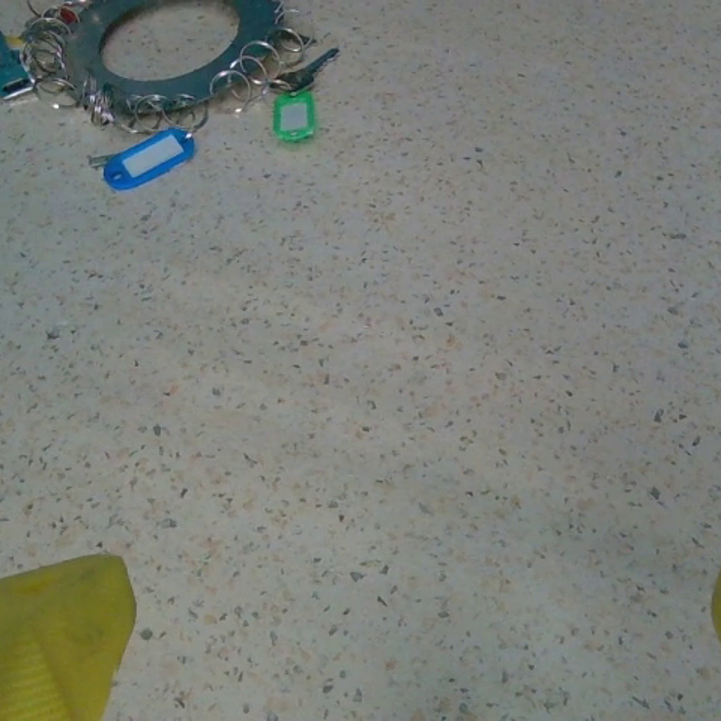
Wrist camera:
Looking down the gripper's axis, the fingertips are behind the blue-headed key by 30.6 cm.
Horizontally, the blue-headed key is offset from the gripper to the left.
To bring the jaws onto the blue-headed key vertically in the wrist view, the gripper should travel 7.1 cm up.
